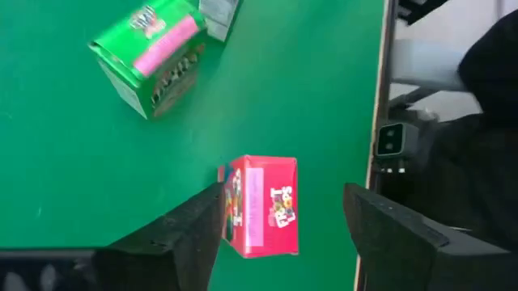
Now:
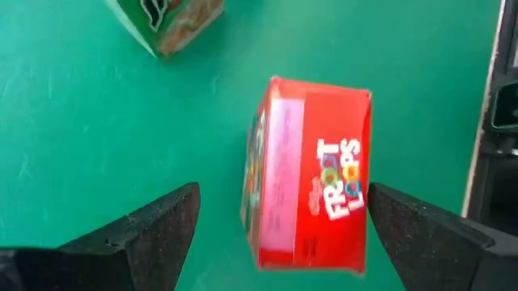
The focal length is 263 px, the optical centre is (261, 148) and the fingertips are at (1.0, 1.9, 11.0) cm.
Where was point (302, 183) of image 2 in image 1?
[264, 211]
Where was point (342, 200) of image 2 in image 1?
[285, 217]
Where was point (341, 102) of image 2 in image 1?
[281, 167]
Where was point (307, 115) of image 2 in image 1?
[265, 176]
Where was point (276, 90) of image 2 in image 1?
[248, 163]
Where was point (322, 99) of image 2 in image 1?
[272, 166]
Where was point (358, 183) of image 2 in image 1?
[291, 208]
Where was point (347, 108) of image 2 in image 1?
[284, 170]
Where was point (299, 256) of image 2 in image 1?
[266, 248]
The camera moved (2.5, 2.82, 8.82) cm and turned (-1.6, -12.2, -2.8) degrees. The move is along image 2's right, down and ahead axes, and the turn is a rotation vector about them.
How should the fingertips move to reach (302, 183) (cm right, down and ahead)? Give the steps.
Match in image 1: (264, 211)
Lens distortion: small
With the camera's turn undone = (264, 211) rotated by (1.6, 12.2, 2.8) degrees = (318, 206)
Disparity in y = 206 − 183 = 23 px
Pixels from centre = 206 − 148 = 58 px
Depth = (focal length × move down − pixels from centre × move ahead) ÷ disparity = (263 × 2.82 − 58 × 8.82) ÷ 23 = (741.66 − 511.56) ÷ 23 = 230.1 ÷ 23 = 10.0 cm
Right of the camera = (x − centre x) × depth ÷ focal length = (302 − 261) × 10.0 ÷ 263 = 1.6 cm
Down from the camera = (y − centre y) × depth ÷ focal length = (183 − 148) × 10.0 ÷ 263 = 1.3 cm
From the fingertips = (right, down, depth) − fingertips = (1.6, 1.3, 10.0) − (1.0, 1.9, 11.0) = (0.6, -0.6, -1.0) cm
Would closing now pinch that exact spot? yes
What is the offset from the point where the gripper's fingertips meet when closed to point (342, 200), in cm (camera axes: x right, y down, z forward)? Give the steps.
Match in image 1: (285, 217)
Lens distortion: small, but the point shifts too little to triangulate reliably
Depth by eye ≈ 9.6 cm
Right of the camera = (x − centre x) × depth ÷ focal length = (342 − 261) × 9.6 ÷ 263 = 3.0 cm
Down from the camera = (y − centre y) × depth ÷ focal length = (200 − 148) × 9.6 ÷ 263 = 1.9 cm
From the fingertips = (right, down, depth) − fingertips = (3.0, 1.9, 9.6) − (1.0, 1.9, 11.0) = (2.0, 0.0, -1.4) cm
Would closing now pinch that exact spot? yes
